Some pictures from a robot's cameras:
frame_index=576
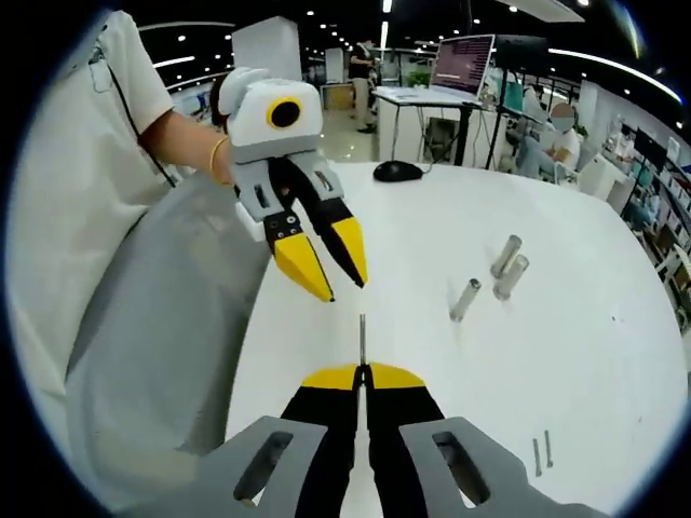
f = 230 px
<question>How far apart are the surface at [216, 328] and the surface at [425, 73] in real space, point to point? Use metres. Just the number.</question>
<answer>3.57</answer>
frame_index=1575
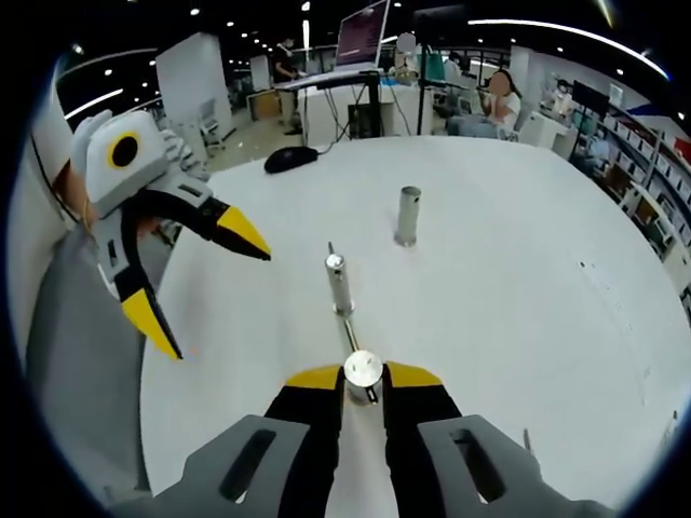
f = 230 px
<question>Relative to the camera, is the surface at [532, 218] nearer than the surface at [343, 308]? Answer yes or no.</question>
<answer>no</answer>
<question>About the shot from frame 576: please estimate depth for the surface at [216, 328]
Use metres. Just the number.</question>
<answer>0.23</answer>
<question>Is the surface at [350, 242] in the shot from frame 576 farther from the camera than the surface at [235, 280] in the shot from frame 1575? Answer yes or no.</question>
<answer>no</answer>
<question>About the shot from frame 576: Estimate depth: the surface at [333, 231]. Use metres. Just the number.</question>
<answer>0.15</answer>
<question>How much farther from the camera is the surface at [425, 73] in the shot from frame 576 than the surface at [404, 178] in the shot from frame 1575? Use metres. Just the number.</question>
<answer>1.90</answer>
